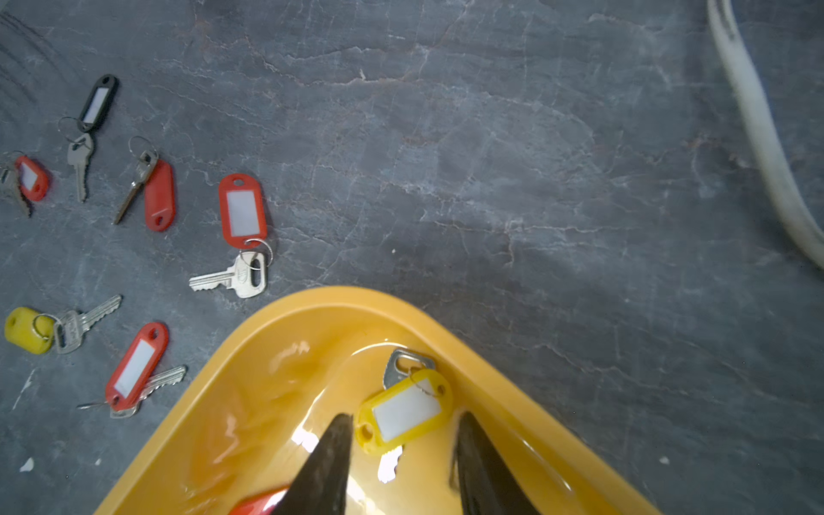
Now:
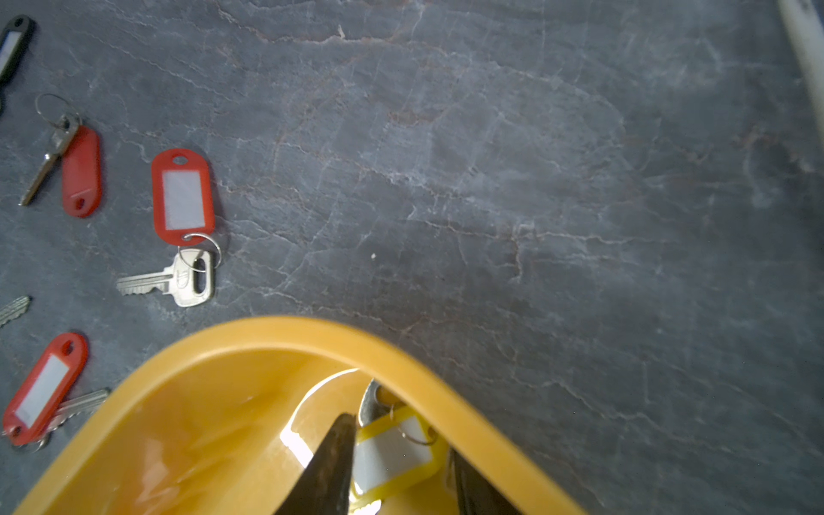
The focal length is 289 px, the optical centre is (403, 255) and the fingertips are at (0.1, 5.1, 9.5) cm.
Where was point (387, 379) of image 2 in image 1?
[415, 328]
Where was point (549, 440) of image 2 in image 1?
[540, 391]
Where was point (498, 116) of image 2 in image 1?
[490, 135]
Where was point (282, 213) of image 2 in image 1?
[320, 221]
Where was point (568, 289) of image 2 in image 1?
[551, 270]
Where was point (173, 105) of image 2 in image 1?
[229, 139]
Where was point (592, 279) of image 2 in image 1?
[571, 261]
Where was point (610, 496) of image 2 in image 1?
[590, 434]
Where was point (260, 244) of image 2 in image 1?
[302, 246]
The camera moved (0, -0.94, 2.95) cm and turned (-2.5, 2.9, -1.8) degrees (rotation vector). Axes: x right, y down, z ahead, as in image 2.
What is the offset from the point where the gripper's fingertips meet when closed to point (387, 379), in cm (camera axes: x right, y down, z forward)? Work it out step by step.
Same point in image 1: (415, 328)
Lens distortion: small
With the camera's turn undone = (415, 328) rotated by (2.5, -2.9, 1.8) degrees = (398, 315)
Shift in y = 315 - 379 = -64 px
Pixels from centre = 315 - 255 = 60 px
Depth = (focal length * move down - pixels from centre * move ahead) / shift = (289 * (-0.94) - 60 * 2.95) / (-64) = (-271.66 - 177) / (-64) = -448.66 / (-64) = 7.0 cm
Right of the camera: about -0.4 cm
Down from the camera: about 2.8 cm
Offset = (right, down, depth) - fingertips = (-0.4, 2.8, 7.0) - (0.1, 5.1, 9.5) = (-0.5, -2.3, -2.5) cm
Is that point where the fingertips would close? no
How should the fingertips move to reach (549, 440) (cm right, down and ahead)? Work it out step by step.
Same point in image 1: (540, 391)
Lens distortion: small
With the camera's turn undone = (540, 391) rotated by (2.5, -2.9, 1.8) degrees = (516, 377)
Shift in y = 377 - 440 = -63 px
Pixels from centre = 377 - 255 = 122 px
Depth = (focal length * move down - pixels from centre * move ahead) / shift = (289 * (-0.94) - 122 * 2.95) / (-63) = (-271.66 - 359.9) / (-63) = -631.56 / (-63) = 10.0 cm
Right of the camera: about 5.1 cm
Down from the camera: about 6.0 cm
Offset = (right, down, depth) - fingertips = (5.1, 6.0, 10.0) - (0.1, 5.1, 9.5) = (5.0, 0.9, 0.5) cm
Is that point where the fingertips would close? maybe
